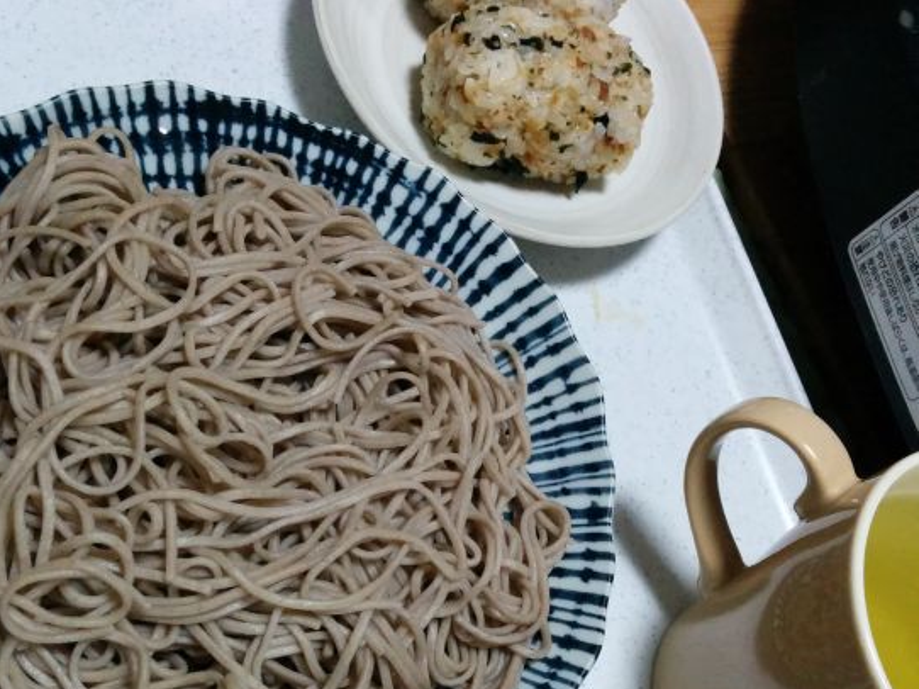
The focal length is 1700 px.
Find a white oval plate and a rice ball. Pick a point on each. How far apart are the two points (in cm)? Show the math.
White oval plate: pixel (401, 31), depth ≈ 53.0 cm
Rice ball: pixel (534, 94), depth ≈ 49.6 cm
Gap in the image plane ≈ 4.8 cm
Depth gap = 53.0 − 49.6 = 3.4 cm
Straight-line distance = √(gap in the image plane² + depth gap²) = √(4.8² + 3.4²) = 5.9 cm
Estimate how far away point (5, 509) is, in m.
0.409
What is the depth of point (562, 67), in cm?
50.1
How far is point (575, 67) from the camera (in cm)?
50.3
